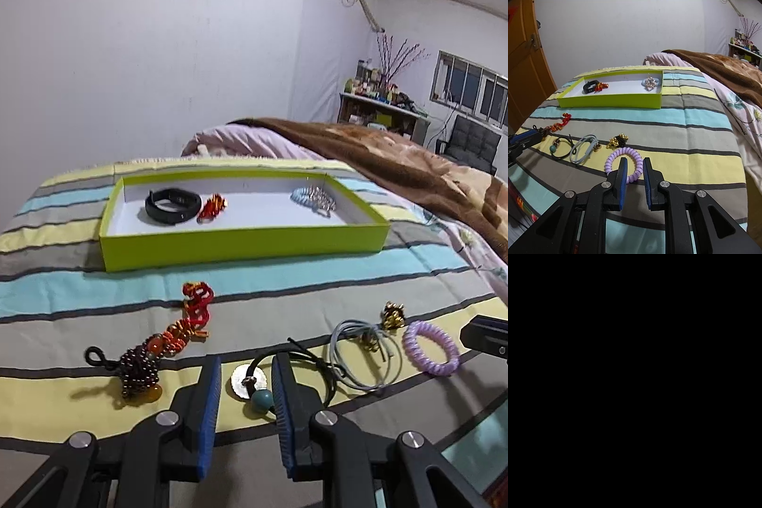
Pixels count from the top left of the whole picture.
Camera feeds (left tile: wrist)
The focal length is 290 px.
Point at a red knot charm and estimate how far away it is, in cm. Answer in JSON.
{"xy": [212, 207], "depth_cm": 29.7}
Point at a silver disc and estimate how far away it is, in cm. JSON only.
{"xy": [245, 381], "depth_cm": 15.9}
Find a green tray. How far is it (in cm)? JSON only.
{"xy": [245, 242], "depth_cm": 23.9}
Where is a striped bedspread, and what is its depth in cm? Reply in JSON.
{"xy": [70, 294], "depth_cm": 20.1}
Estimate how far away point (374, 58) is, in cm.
184.0
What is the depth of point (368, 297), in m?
0.232
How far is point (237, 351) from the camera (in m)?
0.181
